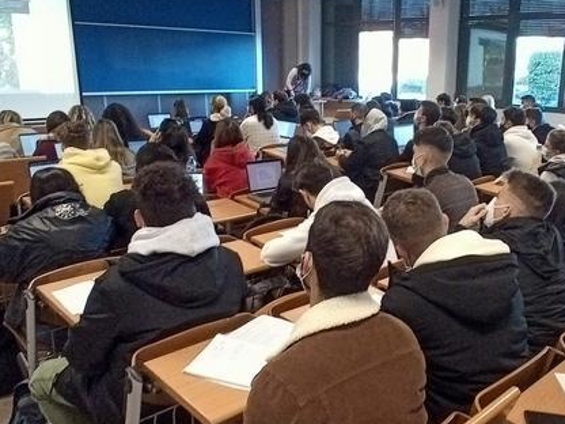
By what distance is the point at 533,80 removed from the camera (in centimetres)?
896

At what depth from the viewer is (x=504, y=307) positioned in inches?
62.8

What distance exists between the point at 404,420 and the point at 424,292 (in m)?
0.44

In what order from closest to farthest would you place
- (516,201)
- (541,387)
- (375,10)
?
(541,387)
(516,201)
(375,10)

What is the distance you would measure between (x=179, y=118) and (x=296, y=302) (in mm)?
4714

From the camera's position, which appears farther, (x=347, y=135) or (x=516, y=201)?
(x=347, y=135)

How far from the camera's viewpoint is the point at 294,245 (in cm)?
248

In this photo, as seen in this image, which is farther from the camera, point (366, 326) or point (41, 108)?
point (41, 108)

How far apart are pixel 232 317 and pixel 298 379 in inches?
33.1

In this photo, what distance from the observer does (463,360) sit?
159 cm

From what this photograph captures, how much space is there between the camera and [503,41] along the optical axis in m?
9.27

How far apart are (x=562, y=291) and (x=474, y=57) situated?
8614 millimetres

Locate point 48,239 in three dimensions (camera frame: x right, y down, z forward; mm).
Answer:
(-1072, 131, 2742)

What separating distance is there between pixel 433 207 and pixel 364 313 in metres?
0.81

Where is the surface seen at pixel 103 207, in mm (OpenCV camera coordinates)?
(-960, -24, 3199)

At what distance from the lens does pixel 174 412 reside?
201 centimetres

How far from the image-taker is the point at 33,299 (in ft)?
7.61

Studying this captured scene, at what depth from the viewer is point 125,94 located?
1081cm

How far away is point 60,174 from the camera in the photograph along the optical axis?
117 inches

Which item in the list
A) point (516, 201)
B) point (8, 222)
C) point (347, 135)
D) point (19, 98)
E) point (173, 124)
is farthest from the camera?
point (19, 98)

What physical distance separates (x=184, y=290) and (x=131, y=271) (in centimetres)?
18

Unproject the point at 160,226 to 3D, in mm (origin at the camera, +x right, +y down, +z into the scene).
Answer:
(-400, 49, 1944)
